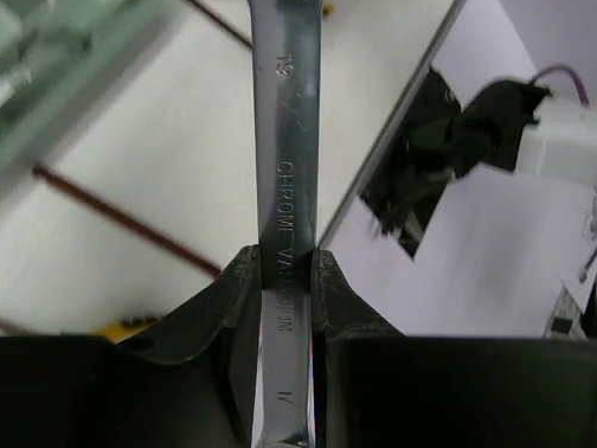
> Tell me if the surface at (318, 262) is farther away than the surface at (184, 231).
no
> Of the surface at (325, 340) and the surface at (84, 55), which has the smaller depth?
the surface at (325, 340)
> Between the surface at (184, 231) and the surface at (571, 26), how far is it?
0.607 m
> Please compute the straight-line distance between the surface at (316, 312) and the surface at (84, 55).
0.220 m
